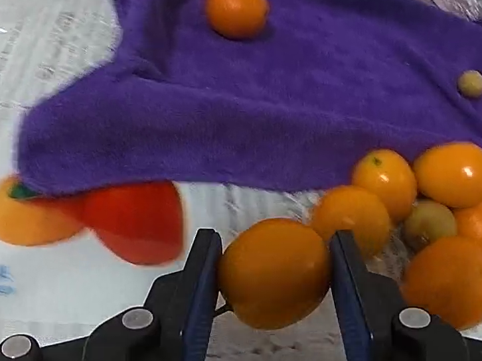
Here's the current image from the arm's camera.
[request] For the tangerine near (237,10) to have a smaller x coordinate than the small greenish fruit near (471,83), which way must the x-axis increase across the image: left or right?
[reply] Right
[request] Suppose the orange near (275,273) gets packed so it sits right over the small greenish fruit near (471,83). In the photo, does the orange near (275,273) move right or left?
[reply] Right
[request] Under the convention that brightness falls off with distance from the lens in a depth image, which object shows up more dimly, the orange near (275,273) or the tangerine near (237,10)?
[reply] The tangerine
[request] If the camera pans left, does the purple towel near (315,89) leave the frame later or earlier than whatever is at the centre right now?
[reply] Earlier
